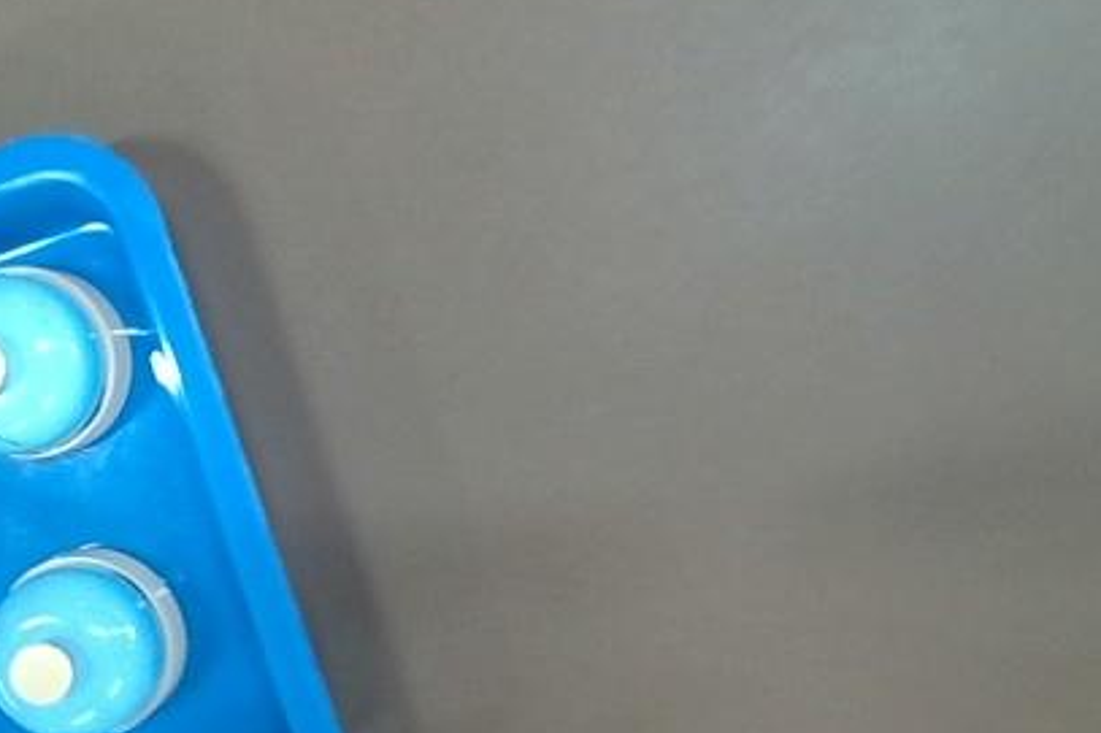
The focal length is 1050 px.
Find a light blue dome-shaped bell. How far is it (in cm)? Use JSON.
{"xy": [25, 350], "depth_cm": 32.2}
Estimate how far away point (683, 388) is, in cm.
34.6
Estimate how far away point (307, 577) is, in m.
0.363
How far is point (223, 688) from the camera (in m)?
0.367
